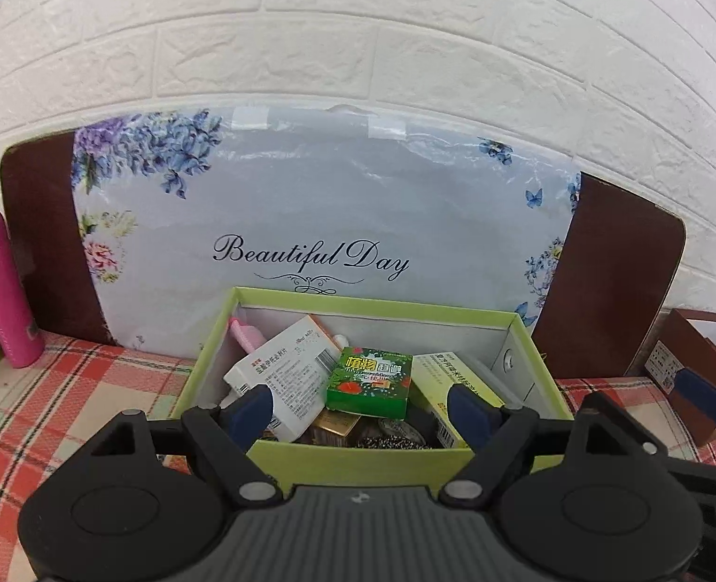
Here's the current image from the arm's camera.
Q: Say which is more distant from the camera: the point at (x=611, y=335) or the point at (x=96, y=209).
A: The point at (x=611, y=335).
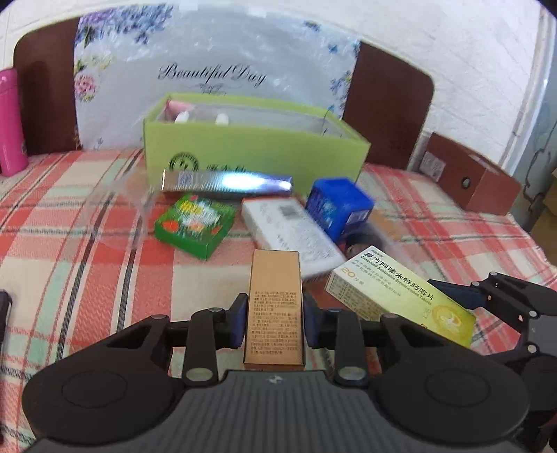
Q: Say which is more distant from the camera: the point at (x=414, y=257) or the point at (x=250, y=86).
A: The point at (x=250, y=86).
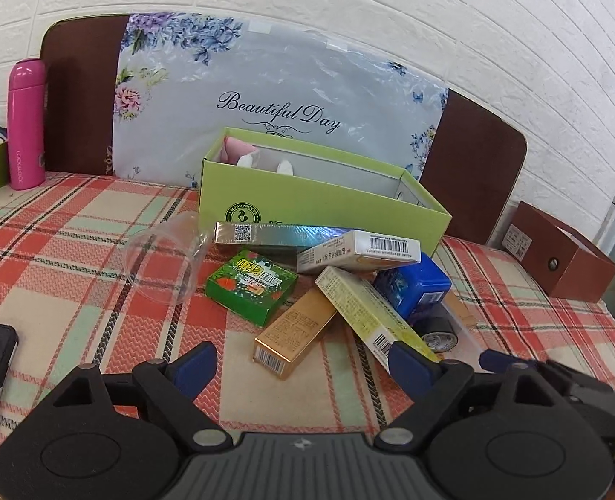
Q: Say which is more distant from the camera: the point at (x=336, y=347) or the point at (x=503, y=498).
A: The point at (x=336, y=347).
